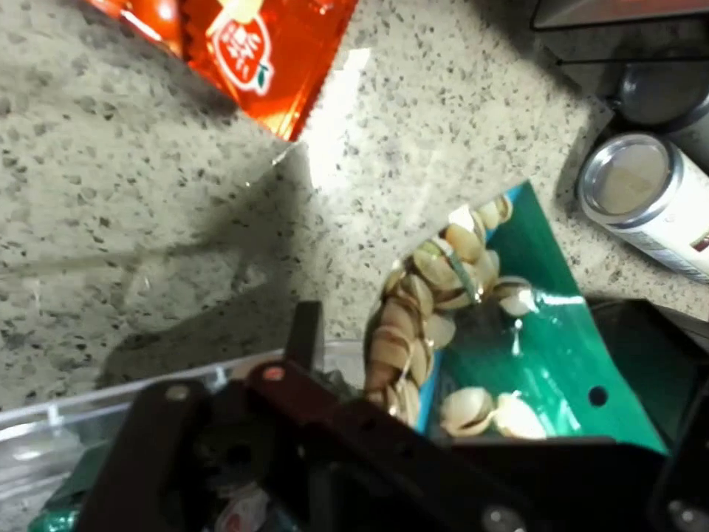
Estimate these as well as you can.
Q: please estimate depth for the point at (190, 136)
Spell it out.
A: Seven inches
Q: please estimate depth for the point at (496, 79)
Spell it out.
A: Ten inches
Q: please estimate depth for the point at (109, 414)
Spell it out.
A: Eight inches
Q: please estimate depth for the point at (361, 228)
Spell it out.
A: Nine inches
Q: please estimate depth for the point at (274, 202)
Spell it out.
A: Eight inches
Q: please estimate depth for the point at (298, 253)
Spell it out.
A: Nine inches
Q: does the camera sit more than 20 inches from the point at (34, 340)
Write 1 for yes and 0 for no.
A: 0
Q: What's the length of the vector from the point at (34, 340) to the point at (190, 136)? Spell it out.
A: Three inches
